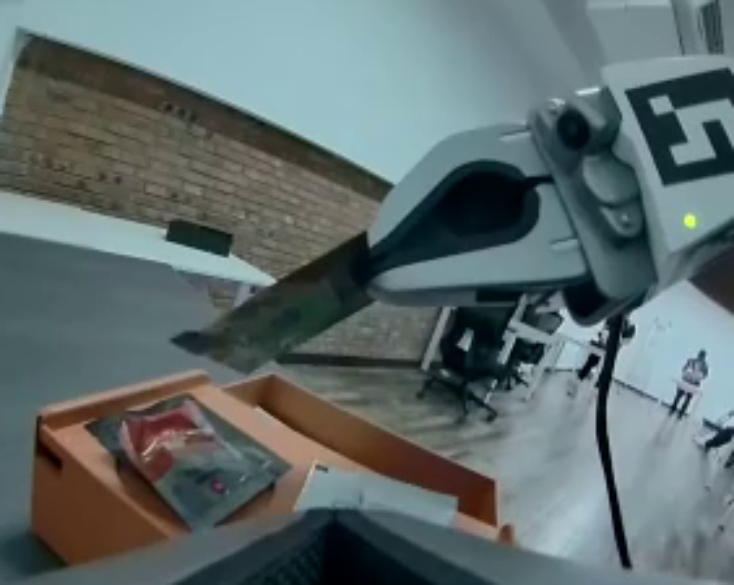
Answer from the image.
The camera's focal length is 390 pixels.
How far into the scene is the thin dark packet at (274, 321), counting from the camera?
Approx. 0.18 m.
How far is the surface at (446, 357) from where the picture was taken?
Approx. 2.90 m.
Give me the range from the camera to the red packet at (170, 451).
Approx. 0.17 m.
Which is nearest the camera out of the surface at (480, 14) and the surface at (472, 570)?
The surface at (472, 570).
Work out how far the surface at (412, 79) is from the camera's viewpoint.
Approx. 2.36 m.
